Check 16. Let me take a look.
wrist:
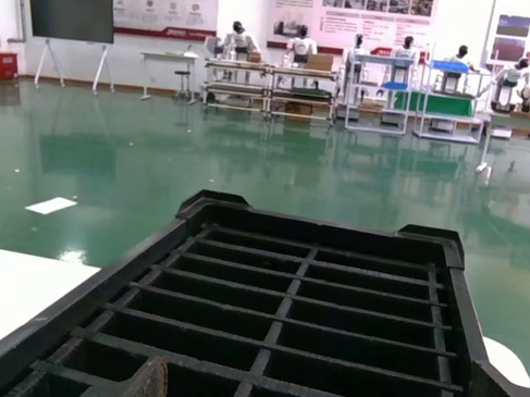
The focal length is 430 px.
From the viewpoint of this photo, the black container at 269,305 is 0.42 meters away.
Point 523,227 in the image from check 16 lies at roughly 3.03 meters from the camera.
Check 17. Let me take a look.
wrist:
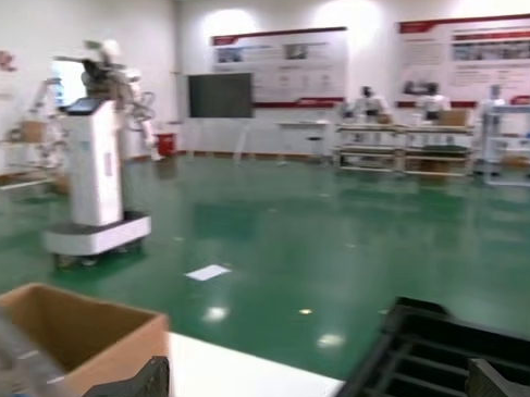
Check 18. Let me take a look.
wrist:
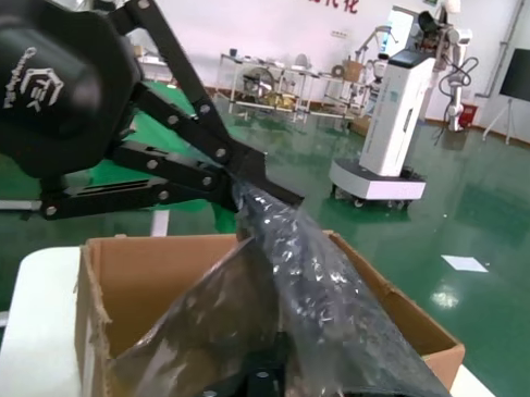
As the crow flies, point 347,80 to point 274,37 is 1.35 meters.
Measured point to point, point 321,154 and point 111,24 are 4.28 meters apart.
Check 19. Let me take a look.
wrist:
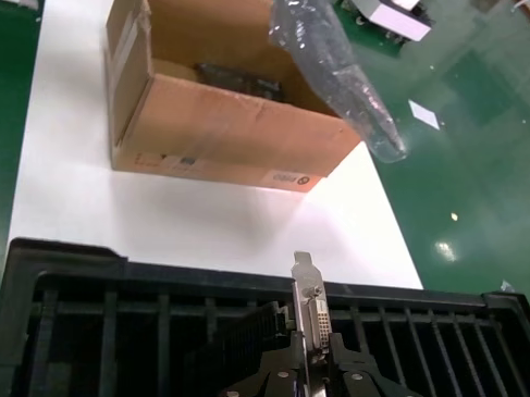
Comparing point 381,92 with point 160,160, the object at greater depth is point 381,92.
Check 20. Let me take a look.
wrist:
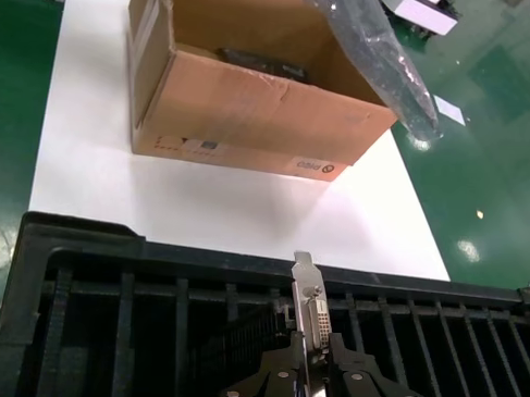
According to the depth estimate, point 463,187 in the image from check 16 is 3.81 meters from the camera.
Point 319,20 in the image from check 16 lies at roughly 6.18 meters from the camera.
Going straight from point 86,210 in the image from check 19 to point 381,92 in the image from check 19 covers 2.45 meters.
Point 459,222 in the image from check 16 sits 3.01 meters from the camera.
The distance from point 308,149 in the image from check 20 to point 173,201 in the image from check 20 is 0.19 meters.
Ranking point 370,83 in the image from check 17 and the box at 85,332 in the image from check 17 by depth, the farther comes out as point 370,83 in the image from check 17.
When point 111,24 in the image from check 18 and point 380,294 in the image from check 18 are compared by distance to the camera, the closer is point 111,24 in the image from check 18.
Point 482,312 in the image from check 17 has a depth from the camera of 2.28 meters.
